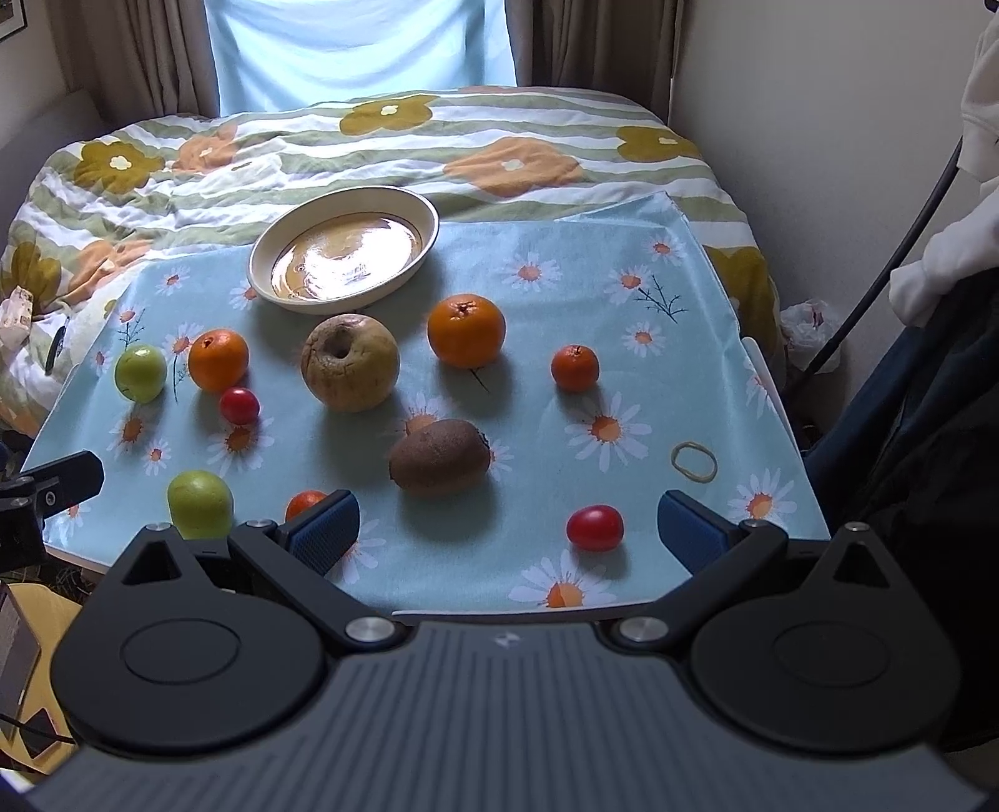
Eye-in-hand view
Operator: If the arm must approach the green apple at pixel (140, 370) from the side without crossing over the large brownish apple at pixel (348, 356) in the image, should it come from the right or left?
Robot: left
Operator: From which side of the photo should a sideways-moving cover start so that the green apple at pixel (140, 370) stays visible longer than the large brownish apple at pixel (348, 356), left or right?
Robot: right
